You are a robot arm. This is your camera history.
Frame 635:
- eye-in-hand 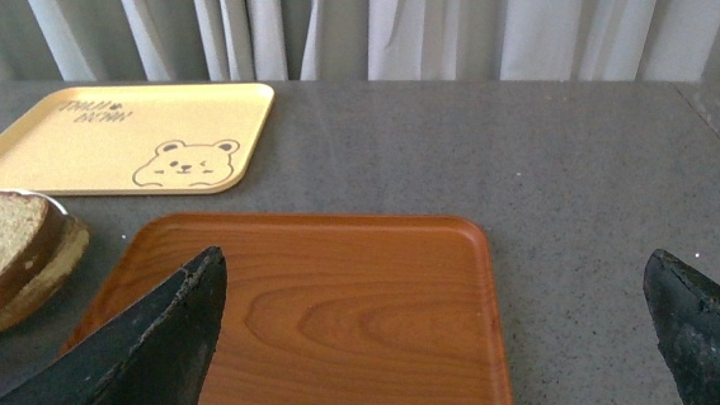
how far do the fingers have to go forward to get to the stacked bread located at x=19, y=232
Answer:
That'd be 19.7 cm.
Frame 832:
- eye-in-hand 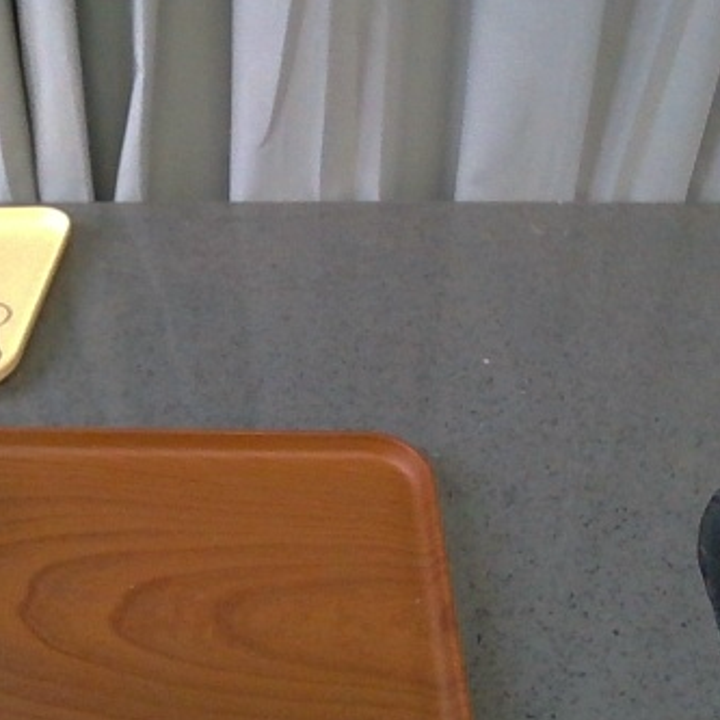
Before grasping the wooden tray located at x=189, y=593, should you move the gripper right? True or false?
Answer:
False.
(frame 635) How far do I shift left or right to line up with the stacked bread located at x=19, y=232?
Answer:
27.1 cm left or so.
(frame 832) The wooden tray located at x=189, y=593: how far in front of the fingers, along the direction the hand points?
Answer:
19.4 cm ahead.
